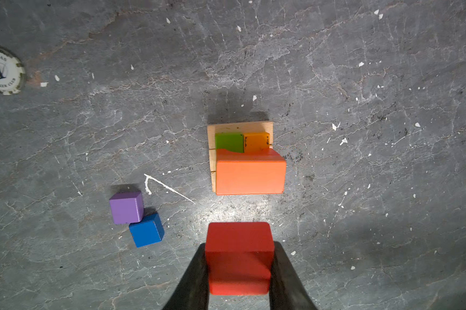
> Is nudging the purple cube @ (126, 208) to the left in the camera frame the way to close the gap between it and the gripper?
no
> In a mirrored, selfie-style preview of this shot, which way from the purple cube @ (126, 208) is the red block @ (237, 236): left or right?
left
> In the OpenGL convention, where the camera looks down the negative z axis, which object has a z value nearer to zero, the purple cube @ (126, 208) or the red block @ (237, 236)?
the red block
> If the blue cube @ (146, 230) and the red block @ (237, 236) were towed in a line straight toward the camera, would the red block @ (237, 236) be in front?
yes
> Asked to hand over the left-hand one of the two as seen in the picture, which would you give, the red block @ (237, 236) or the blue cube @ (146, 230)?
the blue cube
